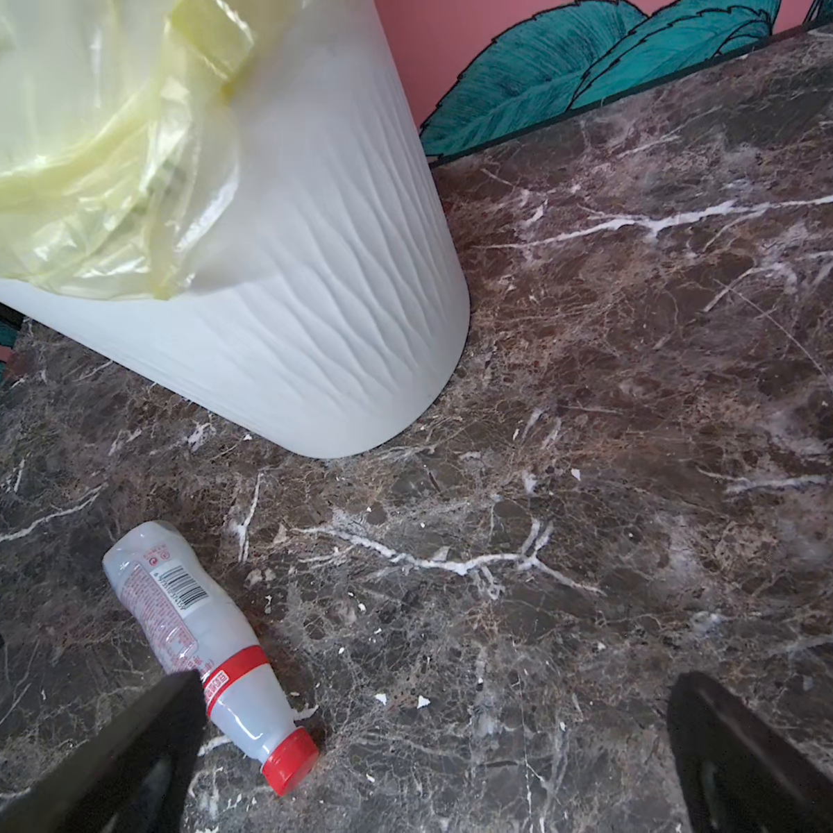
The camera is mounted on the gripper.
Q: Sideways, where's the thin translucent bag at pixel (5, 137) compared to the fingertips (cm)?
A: left by 12.7 centimeters
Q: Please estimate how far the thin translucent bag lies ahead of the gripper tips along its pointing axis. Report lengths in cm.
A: 9.5 centimeters
